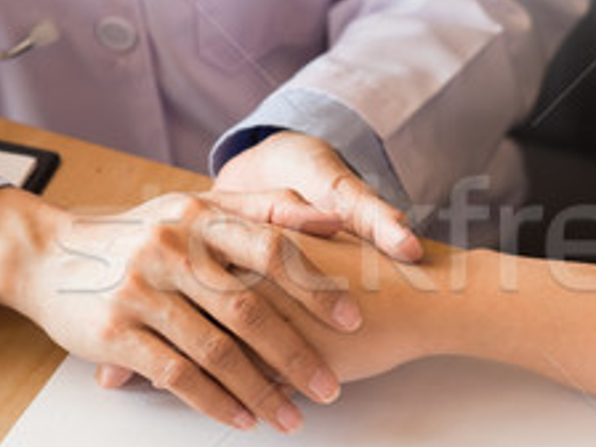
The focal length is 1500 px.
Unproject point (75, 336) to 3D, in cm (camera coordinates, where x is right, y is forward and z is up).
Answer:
(-12, 85, -6)

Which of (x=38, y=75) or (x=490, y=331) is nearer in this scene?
(x=490, y=331)

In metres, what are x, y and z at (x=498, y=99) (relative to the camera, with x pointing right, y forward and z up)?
(0.15, 1.14, 0.10)

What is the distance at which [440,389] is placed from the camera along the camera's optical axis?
2.76 ft

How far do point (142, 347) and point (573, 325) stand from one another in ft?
0.79

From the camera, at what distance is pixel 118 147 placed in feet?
4.00

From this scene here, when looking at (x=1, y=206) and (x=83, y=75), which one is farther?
(x=83, y=75)

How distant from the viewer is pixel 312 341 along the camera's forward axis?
0.84 meters

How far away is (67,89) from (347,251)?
0.38 metres

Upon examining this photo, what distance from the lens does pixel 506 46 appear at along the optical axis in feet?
3.72

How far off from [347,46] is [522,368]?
1.09ft

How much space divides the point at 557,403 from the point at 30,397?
0.96 feet

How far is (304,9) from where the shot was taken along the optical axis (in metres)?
1.20

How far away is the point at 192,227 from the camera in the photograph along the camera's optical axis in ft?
2.91

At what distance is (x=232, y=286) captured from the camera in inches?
34.1

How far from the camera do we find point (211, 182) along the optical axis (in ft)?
3.23

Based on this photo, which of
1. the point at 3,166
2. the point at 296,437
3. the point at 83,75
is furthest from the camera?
the point at 83,75

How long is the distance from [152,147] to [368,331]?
42cm

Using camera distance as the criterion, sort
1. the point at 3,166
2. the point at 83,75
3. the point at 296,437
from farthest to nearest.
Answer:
the point at 83,75 > the point at 3,166 > the point at 296,437

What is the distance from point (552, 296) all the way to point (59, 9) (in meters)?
0.48

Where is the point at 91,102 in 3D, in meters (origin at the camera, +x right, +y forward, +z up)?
(-0.16, 1.20, 0.10)

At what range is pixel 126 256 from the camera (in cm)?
87

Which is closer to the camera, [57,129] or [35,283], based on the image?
[35,283]
